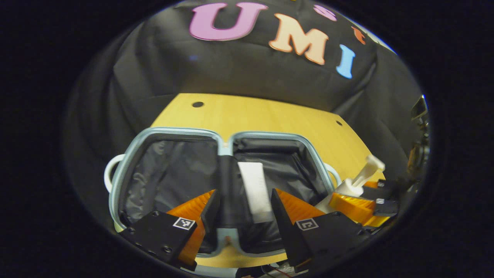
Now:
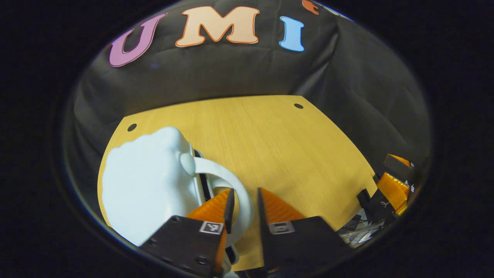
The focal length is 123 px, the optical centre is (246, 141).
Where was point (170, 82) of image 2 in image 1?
[249, 75]
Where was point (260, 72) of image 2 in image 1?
[317, 88]
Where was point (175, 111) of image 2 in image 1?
[245, 102]
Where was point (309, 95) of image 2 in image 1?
[344, 115]
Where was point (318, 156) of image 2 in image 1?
[352, 160]
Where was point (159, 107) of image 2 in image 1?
[227, 94]
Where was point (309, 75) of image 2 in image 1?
[349, 99]
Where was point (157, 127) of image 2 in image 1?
[229, 110]
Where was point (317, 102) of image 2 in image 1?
[348, 121]
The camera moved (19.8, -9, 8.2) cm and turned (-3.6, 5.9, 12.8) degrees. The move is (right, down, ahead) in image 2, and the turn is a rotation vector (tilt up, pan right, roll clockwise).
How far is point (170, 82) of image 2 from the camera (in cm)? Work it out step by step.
In image 1: (249, 75)
Lens distortion: too large to triangulate
Depth by eye ≈ 38.6 cm
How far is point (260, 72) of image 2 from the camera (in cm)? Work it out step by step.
In image 1: (317, 88)
Lens distortion: too large to triangulate
Depth by eye ≈ 49.4 cm
